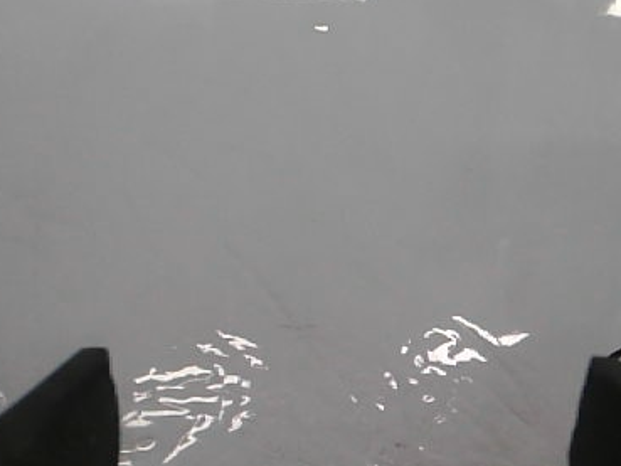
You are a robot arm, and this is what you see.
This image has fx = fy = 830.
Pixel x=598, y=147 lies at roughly 33.7 centimeters from the camera.
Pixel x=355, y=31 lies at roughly 29.5 centimeters from the camera.
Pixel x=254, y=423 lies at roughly 26.4 centimeters from the camera.
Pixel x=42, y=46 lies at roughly 25.0 centimeters from the camera.
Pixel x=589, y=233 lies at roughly 32.9 centimeters from the camera.
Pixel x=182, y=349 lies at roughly 25.7 centimeters from the camera.
